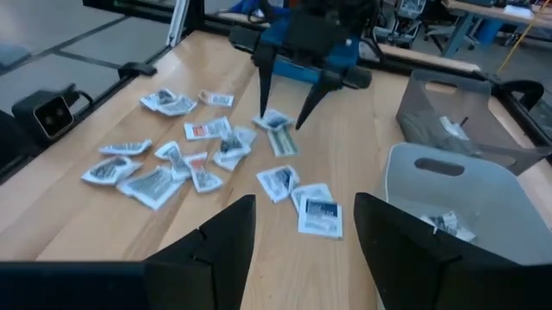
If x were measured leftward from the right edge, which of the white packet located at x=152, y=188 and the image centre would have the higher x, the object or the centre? The object.
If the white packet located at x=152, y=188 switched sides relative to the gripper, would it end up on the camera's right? Yes.
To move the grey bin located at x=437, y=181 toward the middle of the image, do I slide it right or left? Left.
